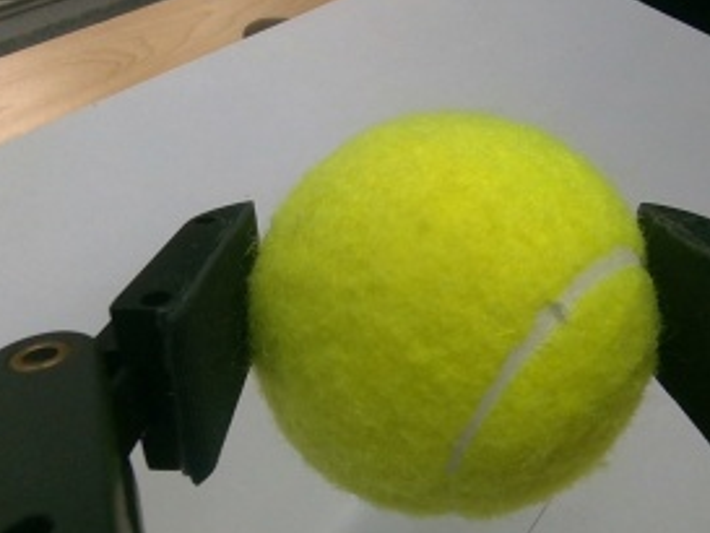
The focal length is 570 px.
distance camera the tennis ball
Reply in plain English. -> Roughly 7.8 centimeters from the viewpoint.
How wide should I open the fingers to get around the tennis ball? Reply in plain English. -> I'd estimate 6.7 centimeters.
